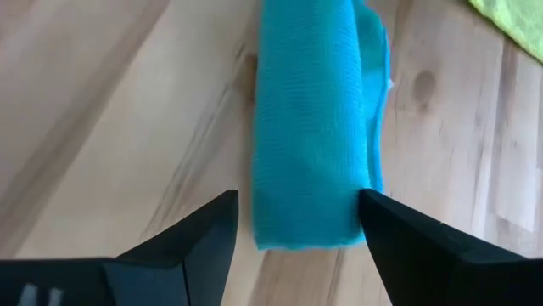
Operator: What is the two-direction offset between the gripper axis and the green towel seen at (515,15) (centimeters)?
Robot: Slide 18.5 cm right and 8.3 cm up.
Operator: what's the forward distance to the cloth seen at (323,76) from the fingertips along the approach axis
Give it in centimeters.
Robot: Roughly 2.3 cm.
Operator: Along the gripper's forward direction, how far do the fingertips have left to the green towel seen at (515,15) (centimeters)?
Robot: Around 15.0 cm to go.
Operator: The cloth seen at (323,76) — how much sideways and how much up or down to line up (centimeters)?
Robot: 1.1 cm right and 4.6 cm up should do it.
